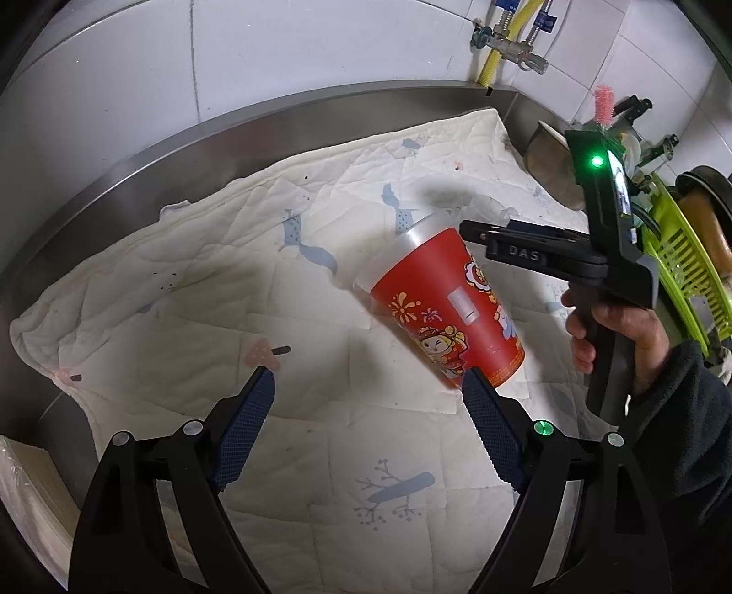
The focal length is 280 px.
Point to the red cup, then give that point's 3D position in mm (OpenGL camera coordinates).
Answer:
(446, 315), at (47, -12, -165)

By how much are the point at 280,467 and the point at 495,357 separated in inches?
6.10

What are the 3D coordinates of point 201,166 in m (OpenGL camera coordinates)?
(-0.112, 0.087, -0.152)

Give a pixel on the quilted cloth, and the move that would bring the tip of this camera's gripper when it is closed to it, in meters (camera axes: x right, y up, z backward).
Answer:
[183, 274], offset (-0.137, 0.050, -0.047)

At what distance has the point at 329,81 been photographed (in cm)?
19.8

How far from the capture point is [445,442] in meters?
0.181

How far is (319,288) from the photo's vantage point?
226mm

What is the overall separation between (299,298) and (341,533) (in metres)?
0.178

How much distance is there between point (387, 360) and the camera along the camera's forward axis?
207 mm

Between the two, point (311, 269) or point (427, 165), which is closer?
point (311, 269)

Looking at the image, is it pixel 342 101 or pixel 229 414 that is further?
pixel 342 101

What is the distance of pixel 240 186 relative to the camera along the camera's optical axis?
0.173 metres

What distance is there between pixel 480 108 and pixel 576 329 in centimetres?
42.0

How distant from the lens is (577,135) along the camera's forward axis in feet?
0.399

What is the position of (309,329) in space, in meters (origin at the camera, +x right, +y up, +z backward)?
(-0.044, -0.025, -0.206)

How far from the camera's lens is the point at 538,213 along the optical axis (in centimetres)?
36.2

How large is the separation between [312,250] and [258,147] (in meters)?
0.101

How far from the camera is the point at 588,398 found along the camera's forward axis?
0.549 ft
